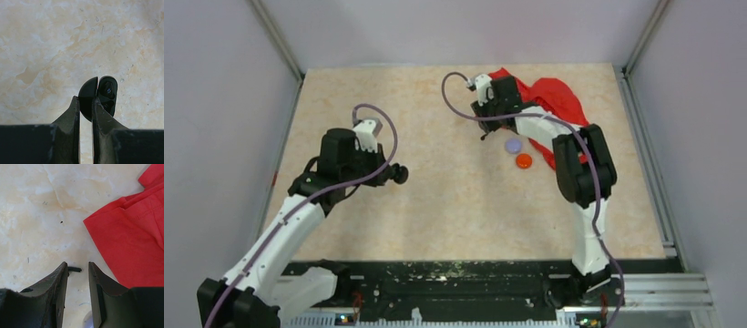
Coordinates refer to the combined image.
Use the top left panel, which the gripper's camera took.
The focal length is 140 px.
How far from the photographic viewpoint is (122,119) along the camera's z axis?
0.319m

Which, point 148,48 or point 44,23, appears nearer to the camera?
point 44,23

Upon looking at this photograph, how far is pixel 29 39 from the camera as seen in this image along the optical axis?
0.907ft

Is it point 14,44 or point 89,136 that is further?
point 89,136

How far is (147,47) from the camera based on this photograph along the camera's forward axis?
0.333 metres

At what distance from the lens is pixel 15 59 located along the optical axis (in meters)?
0.271

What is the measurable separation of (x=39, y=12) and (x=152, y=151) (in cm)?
30.9

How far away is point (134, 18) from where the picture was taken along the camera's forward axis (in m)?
0.326

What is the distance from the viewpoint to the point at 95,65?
1.001ft

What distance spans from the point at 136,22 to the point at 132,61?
0.093 meters

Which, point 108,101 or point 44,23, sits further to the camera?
point 44,23

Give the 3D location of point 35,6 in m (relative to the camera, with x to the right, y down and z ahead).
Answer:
(-0.090, -0.149, 0.279)

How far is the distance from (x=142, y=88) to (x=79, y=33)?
0.192m

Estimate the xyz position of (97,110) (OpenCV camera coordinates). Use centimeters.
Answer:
(1.2, 2.1, 10.7)

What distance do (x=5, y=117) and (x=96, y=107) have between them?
224 millimetres

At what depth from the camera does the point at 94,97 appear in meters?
0.136

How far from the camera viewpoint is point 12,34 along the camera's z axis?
0.270 metres
